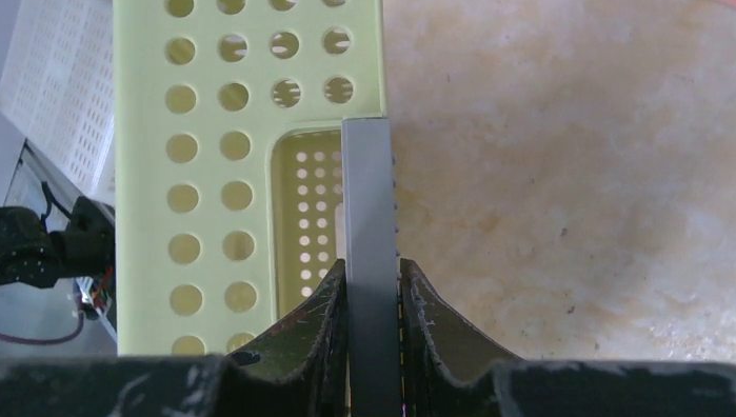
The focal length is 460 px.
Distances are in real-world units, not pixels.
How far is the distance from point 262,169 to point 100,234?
59.0cm

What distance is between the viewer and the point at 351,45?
131 millimetres

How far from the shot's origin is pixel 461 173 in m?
0.373

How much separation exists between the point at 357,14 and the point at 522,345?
29.1 cm

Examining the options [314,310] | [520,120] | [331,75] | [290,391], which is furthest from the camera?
[520,120]

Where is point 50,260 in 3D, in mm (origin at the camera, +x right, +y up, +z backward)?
(-369, -60, -544)

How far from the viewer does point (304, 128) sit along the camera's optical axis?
0.437ft

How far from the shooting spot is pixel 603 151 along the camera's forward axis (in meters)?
0.315

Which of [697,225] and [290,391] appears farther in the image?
[697,225]

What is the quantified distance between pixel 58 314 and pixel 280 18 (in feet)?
2.473

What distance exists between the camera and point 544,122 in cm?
33.8

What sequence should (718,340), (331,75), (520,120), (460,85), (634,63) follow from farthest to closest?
(460,85) → (520,120) → (634,63) → (718,340) → (331,75)

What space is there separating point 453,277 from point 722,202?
0.636 ft

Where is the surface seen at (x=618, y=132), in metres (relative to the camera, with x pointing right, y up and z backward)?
(0.177, 0.054, -0.310)

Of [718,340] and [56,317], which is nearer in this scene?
[718,340]

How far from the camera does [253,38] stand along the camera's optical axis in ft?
0.444

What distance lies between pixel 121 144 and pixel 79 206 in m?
0.632

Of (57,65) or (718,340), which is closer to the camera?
(718,340)

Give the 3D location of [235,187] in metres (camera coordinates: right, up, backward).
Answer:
(-0.040, 0.006, -0.139)

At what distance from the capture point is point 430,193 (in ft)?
1.271

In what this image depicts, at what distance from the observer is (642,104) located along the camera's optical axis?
30.2cm

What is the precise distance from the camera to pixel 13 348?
2.570ft

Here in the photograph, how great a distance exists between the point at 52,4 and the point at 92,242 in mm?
289
